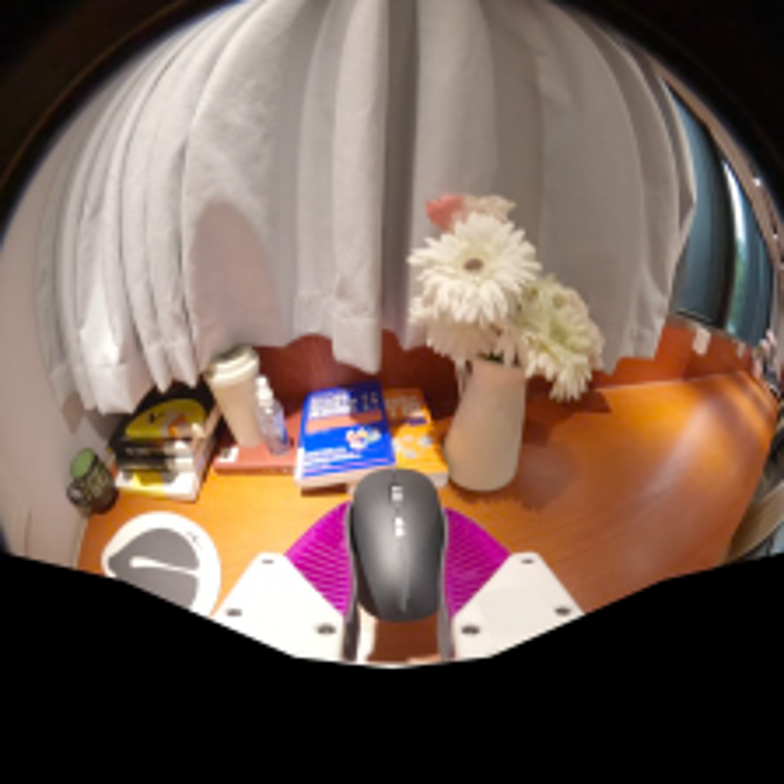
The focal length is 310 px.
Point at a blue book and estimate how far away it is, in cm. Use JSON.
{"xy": [344, 432], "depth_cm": 47.5}
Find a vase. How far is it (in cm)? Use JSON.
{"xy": [484, 435], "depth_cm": 40.3}
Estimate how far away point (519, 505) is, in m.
0.416
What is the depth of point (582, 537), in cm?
35.1
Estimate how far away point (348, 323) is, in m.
0.359
